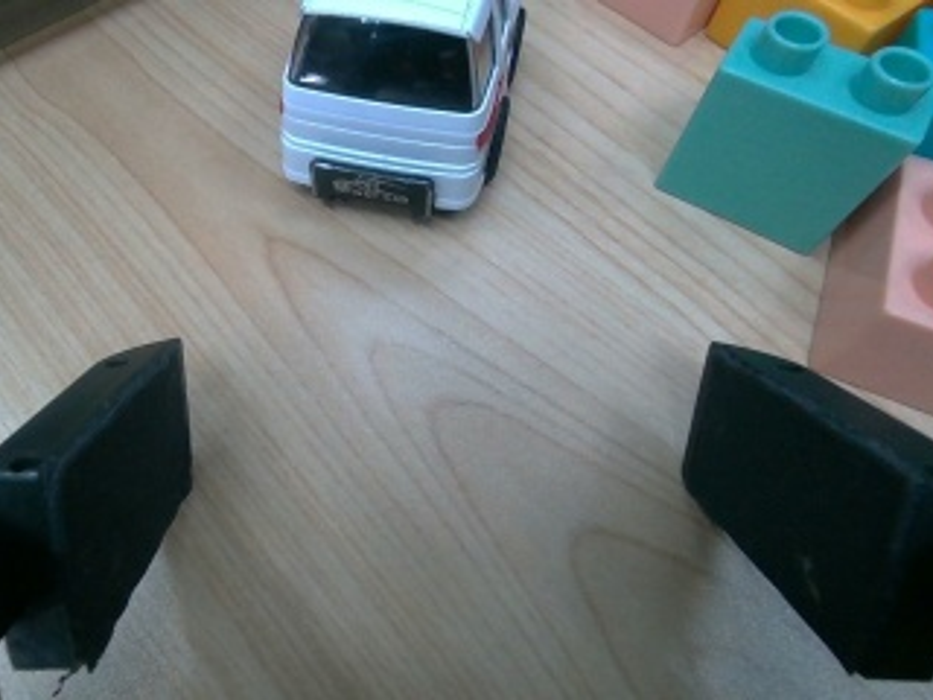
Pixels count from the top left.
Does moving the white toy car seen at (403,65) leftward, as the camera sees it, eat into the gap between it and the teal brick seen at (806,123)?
no
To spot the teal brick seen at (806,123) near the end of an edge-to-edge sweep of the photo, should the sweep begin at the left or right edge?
left
